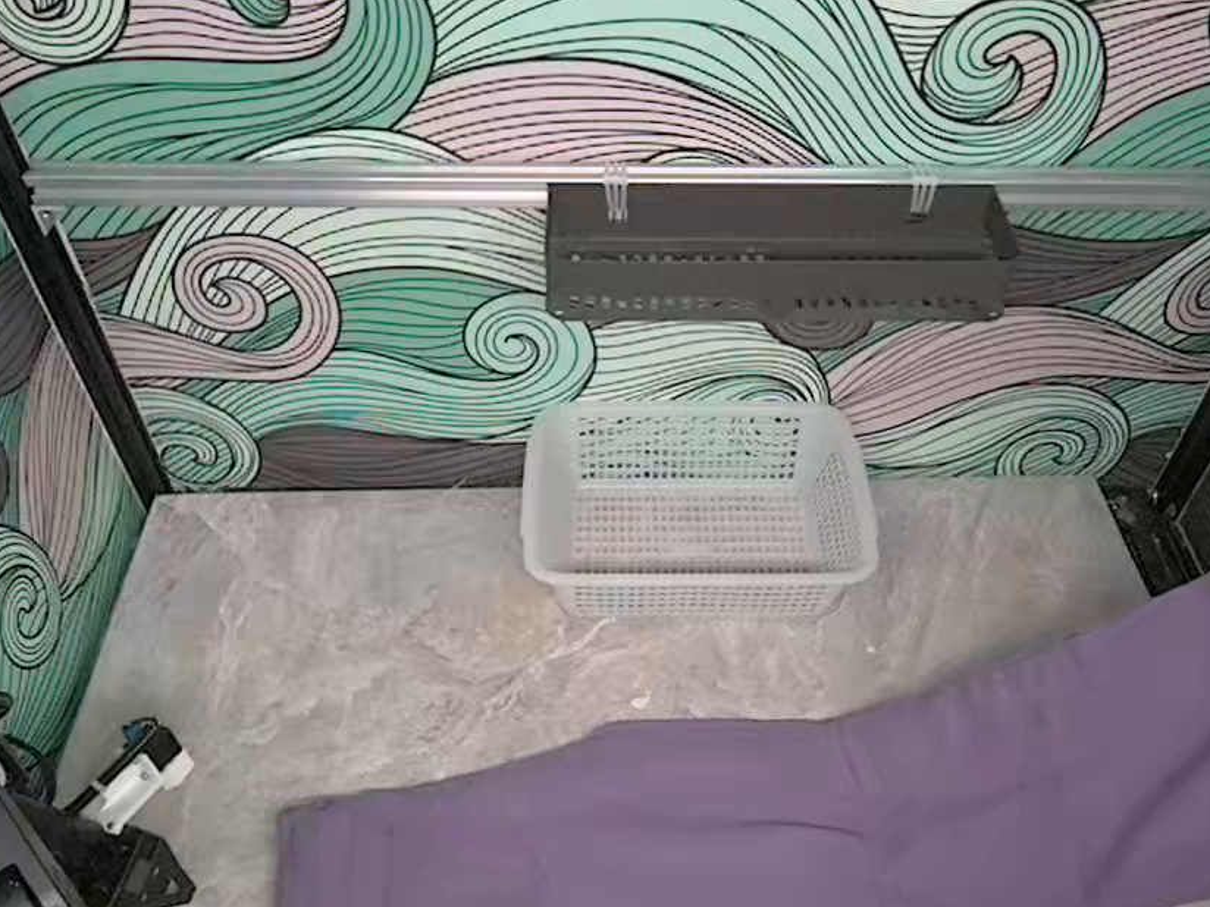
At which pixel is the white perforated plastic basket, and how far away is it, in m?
(626, 508), 1.219 m
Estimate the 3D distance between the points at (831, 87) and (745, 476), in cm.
43.2
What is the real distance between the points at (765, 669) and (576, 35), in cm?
60.7
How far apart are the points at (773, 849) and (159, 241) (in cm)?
81.4
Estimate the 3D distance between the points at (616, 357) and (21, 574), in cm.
62.4
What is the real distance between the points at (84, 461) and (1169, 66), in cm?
110.4
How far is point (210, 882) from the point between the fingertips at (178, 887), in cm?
2.9
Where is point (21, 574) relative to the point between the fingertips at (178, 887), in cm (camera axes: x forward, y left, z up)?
10.6, 19.3, 26.7
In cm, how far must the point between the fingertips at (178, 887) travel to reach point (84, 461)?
48.5
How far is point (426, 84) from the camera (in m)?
0.921
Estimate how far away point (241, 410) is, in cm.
119.3
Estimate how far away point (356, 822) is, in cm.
95.2
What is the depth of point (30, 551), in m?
1.028
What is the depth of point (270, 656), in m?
1.095
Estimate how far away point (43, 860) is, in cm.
51.8
